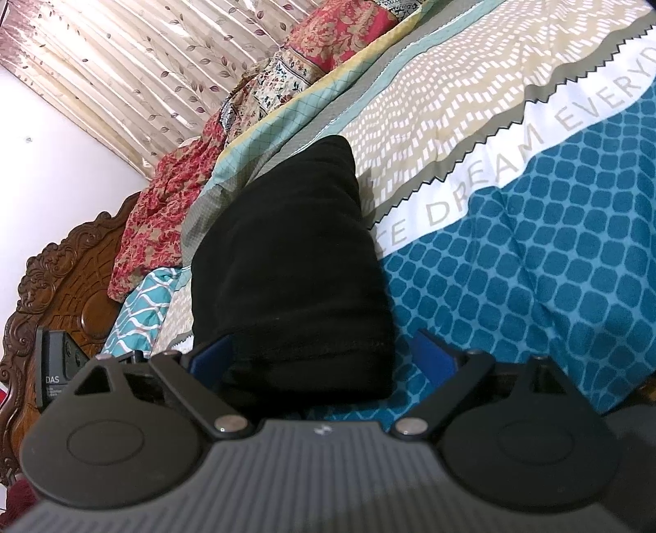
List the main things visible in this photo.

A gripper, folded black fabric, patterned bedding, red floral fabric, a carved wooden headboard, a dark box-like object, a curtain and a pale wall are visible.

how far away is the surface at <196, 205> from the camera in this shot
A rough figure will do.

Around 94 cm.

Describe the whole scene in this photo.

A gripper with dark jaws and blue inner tips faces a bundle of folded black fabric on a bed. The bed is covered with patterned bedding in blue, beige, white and grey, with red floral fabric further back. A carved wooden headboard, a pale wall and a leaf-patterned curtain are in the background.

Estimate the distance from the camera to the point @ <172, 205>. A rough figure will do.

Around 103 cm.

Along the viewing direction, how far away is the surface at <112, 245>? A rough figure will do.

Around 115 cm.

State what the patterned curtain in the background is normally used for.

It is normally used to cover a window for privacy and to block light.

